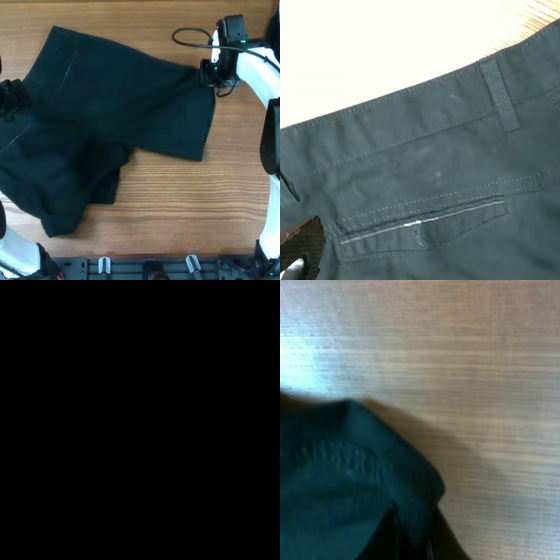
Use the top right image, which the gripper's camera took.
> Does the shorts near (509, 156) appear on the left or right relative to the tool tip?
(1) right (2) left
(1) right
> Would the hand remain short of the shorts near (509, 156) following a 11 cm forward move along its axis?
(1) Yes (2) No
(2) No
